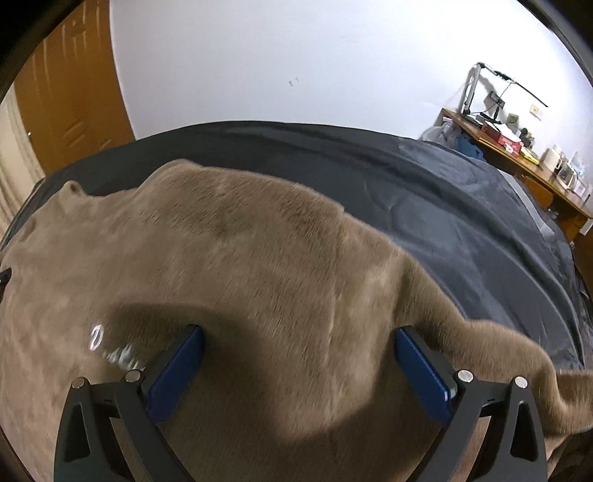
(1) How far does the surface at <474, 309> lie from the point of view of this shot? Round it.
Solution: 13cm
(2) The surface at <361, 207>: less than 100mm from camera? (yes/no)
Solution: no
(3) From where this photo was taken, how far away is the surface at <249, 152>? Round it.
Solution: 23cm
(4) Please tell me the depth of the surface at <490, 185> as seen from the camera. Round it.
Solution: 22cm
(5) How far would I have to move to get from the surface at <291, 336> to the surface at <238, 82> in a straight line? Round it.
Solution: 149cm
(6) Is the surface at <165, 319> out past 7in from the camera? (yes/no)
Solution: no
